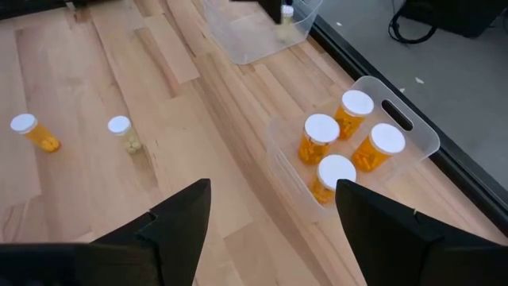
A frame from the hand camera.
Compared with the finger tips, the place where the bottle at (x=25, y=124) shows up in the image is higher.
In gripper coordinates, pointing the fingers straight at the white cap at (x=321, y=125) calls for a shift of 0.078 m right and 0.038 m down.
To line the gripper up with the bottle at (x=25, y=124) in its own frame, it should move 0.296 m left and 0.032 m down.
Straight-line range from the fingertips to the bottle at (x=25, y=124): 0.366 m.
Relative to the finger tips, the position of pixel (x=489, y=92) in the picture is higher.
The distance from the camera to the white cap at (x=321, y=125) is 0.333 m.
